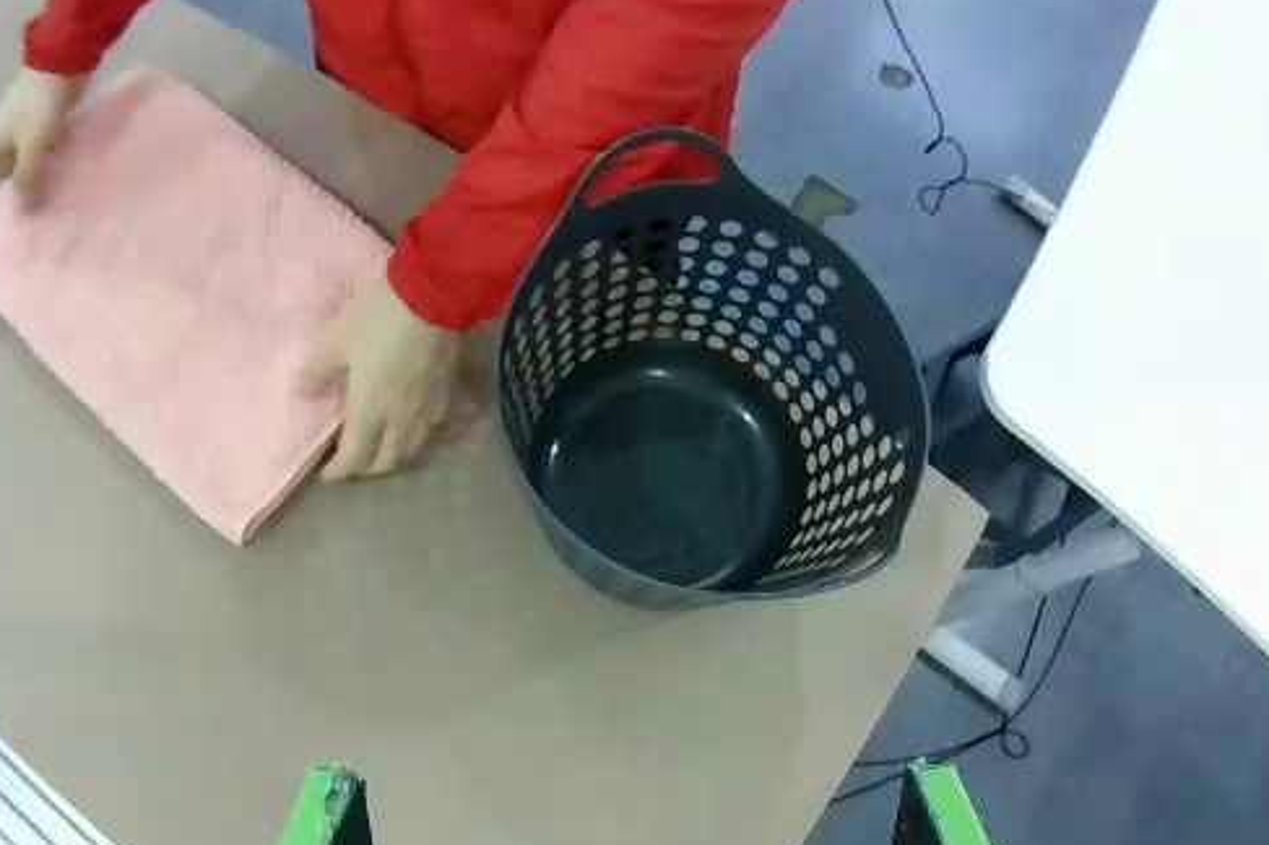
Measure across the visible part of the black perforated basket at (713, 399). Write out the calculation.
Actual size ≈ 26.1 cm
Edges: (533, 266), (886, 557)
Apparent size = √((886 − 533)² + (557 − 266)²) = 457 px
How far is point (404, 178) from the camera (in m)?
0.73
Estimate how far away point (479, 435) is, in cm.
69.1
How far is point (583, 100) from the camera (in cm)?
50.5
